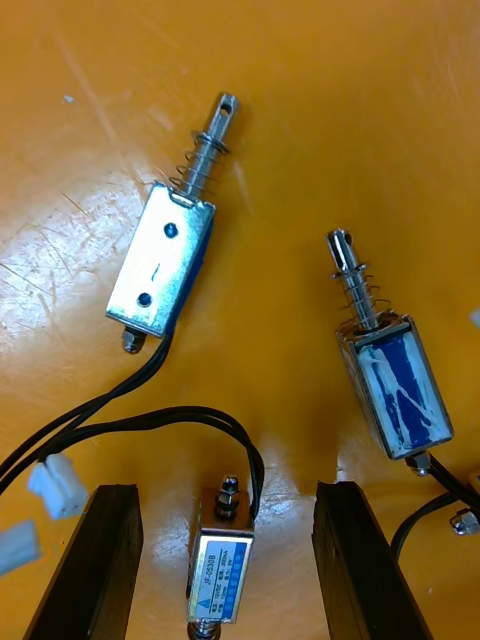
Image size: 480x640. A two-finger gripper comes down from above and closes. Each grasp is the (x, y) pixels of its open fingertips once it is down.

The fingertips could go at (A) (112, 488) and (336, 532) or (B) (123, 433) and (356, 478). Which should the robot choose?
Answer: A

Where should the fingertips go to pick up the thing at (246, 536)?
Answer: [[155, 514], [288, 537]]

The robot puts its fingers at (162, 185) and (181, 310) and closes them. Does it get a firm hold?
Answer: No

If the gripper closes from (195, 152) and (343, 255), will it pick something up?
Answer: No

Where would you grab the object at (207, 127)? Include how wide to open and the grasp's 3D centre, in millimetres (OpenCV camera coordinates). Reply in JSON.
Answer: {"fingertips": [[85, 243], [238, 304]], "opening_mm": 38, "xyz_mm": [-16, -8, 92]}

